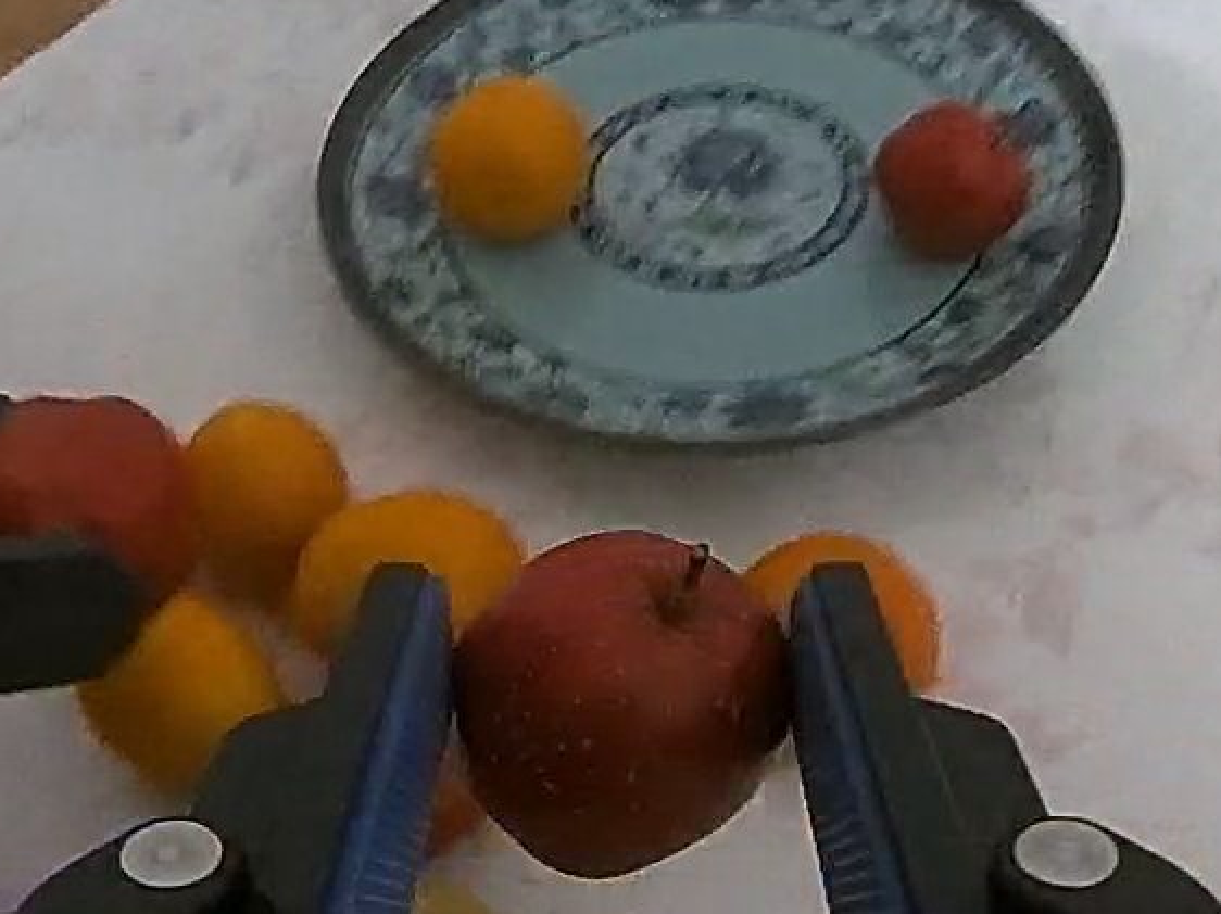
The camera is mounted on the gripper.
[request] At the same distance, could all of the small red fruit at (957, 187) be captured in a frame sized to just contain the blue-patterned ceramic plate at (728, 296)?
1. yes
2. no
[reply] 1.
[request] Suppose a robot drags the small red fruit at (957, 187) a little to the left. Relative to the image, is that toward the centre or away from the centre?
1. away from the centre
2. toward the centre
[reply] 2.
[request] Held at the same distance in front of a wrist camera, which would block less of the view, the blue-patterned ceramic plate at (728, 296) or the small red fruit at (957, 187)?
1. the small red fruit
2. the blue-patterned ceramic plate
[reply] 1.
